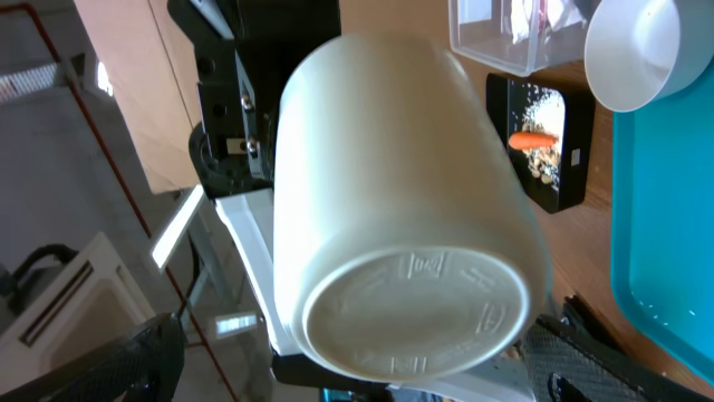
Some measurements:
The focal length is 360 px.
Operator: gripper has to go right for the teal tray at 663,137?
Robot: yep
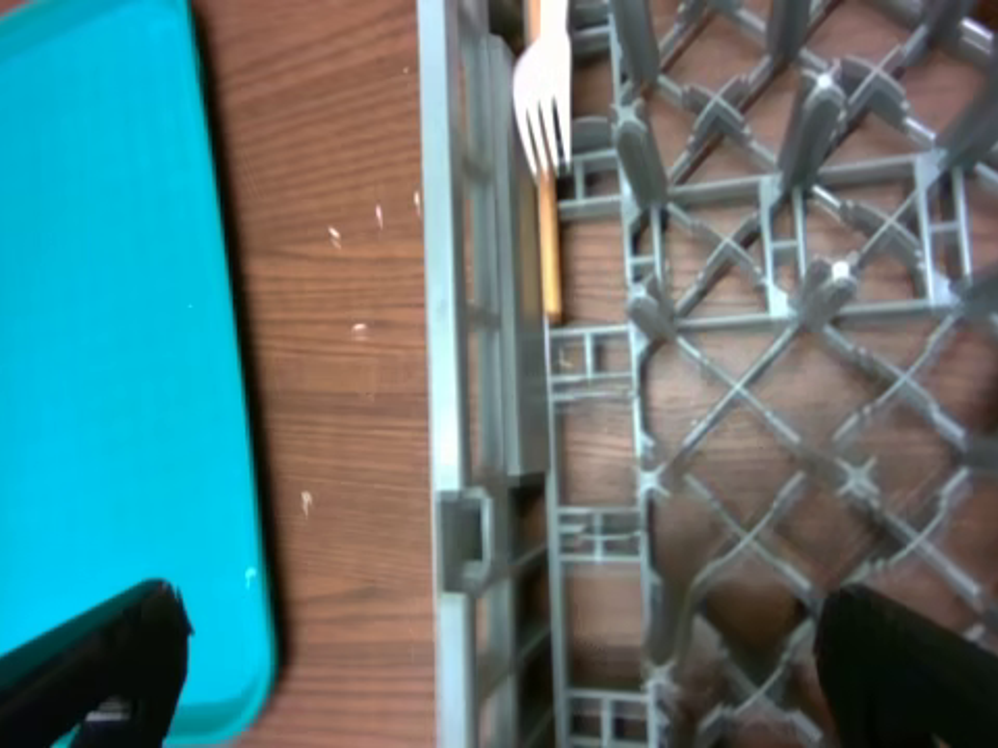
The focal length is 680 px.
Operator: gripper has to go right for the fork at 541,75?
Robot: yep
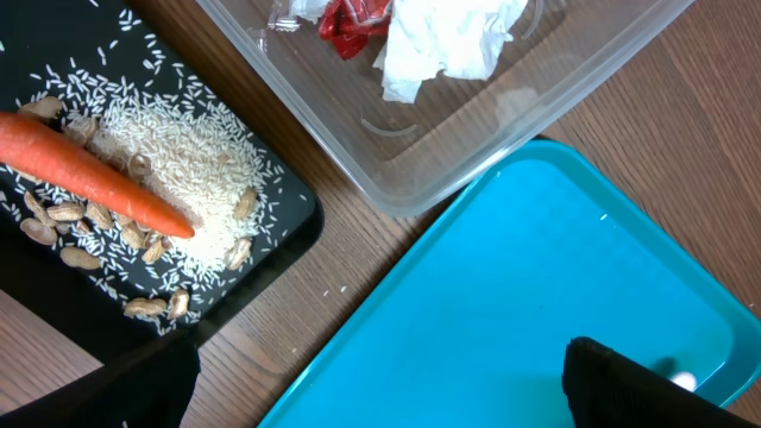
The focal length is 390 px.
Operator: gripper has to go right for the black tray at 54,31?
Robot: nope
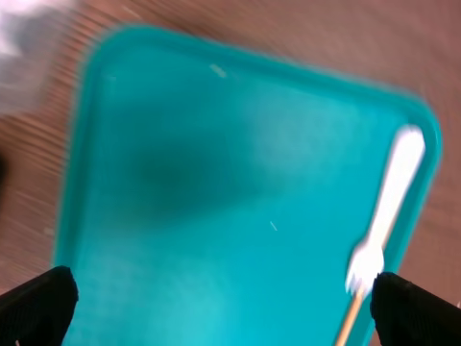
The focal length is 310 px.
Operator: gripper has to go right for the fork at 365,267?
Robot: yep
